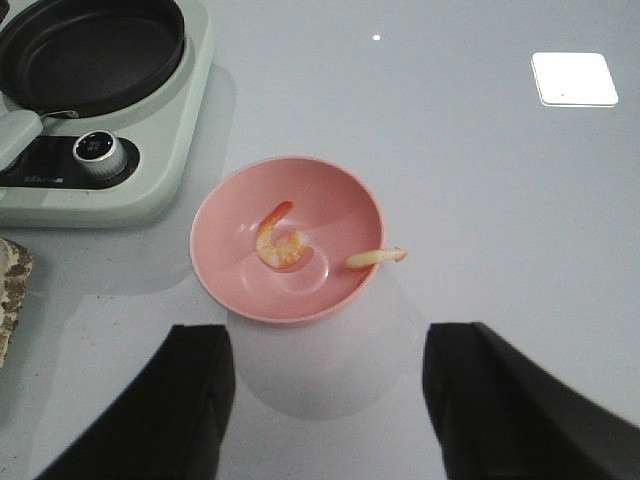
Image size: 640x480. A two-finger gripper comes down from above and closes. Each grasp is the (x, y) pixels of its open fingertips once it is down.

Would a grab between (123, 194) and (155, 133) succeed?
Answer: No

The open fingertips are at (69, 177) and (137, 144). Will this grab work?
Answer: Yes

